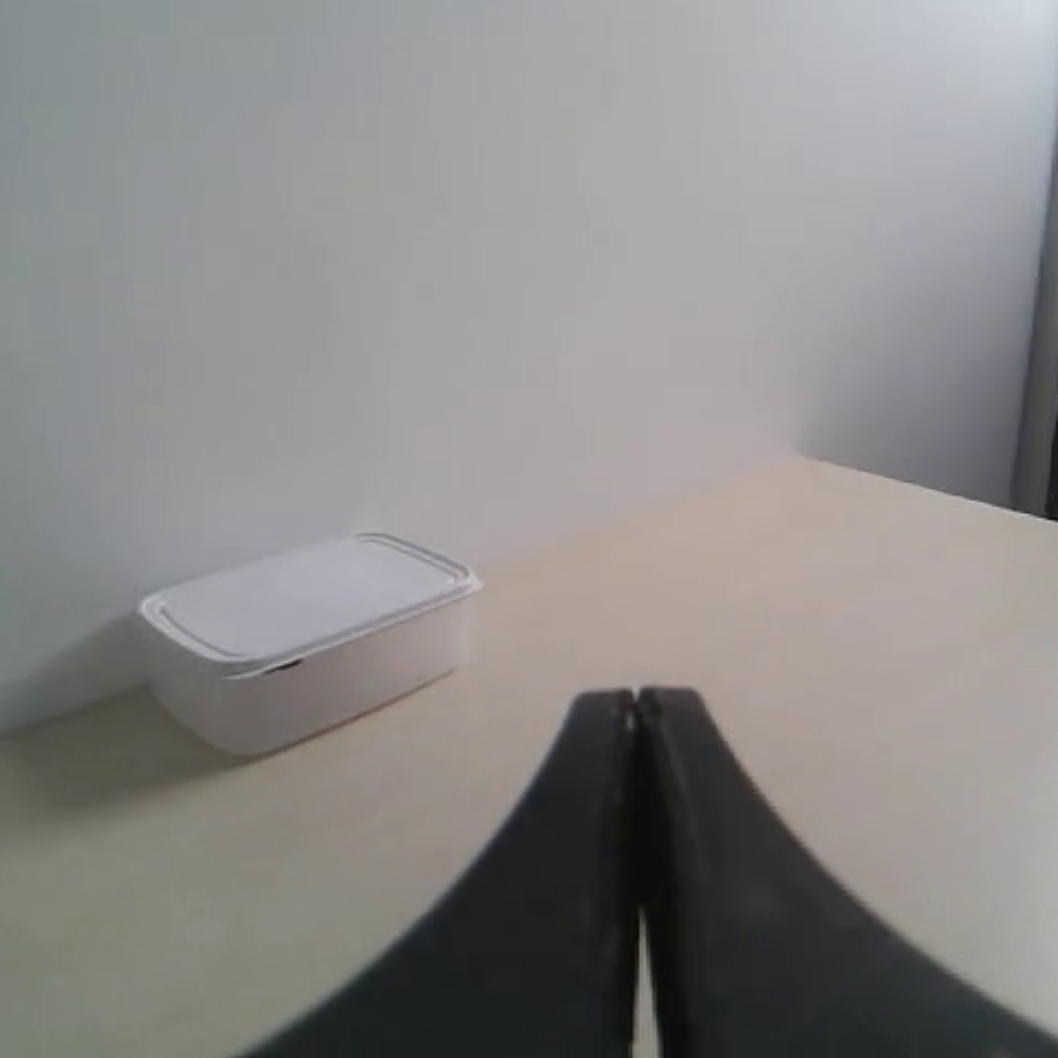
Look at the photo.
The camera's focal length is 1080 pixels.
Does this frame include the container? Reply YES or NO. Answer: YES.
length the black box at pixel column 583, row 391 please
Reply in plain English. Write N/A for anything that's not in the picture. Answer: N/A
